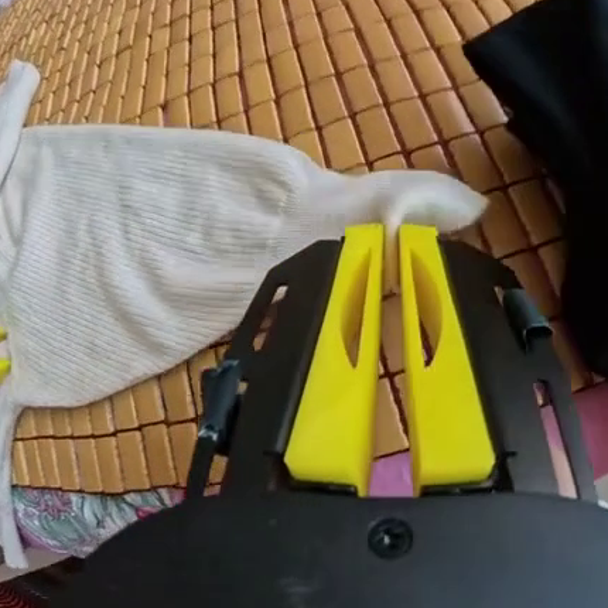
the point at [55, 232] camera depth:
14 in.
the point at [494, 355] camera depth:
3 in.
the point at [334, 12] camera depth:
12 in.
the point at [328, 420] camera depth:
3 in.
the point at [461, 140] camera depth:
10 in.
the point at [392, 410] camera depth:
9 in.
